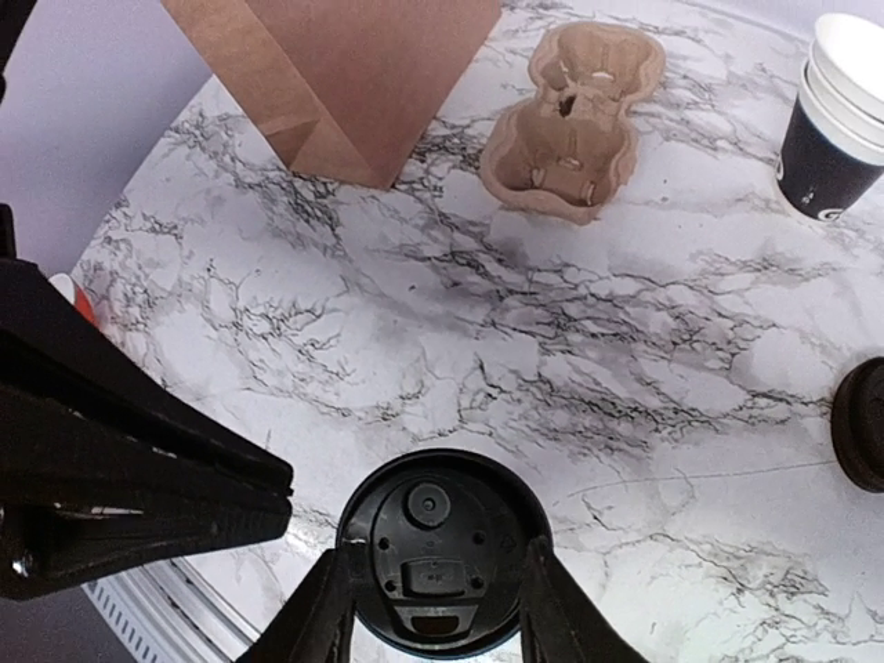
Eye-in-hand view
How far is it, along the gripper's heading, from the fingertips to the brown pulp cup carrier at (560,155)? Approx. 30.6 cm
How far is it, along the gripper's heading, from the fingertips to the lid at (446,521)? Approx. 5.7 cm
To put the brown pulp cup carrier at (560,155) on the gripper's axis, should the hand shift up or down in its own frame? Up
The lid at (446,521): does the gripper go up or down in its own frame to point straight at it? Down
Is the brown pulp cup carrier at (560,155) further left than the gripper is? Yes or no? No
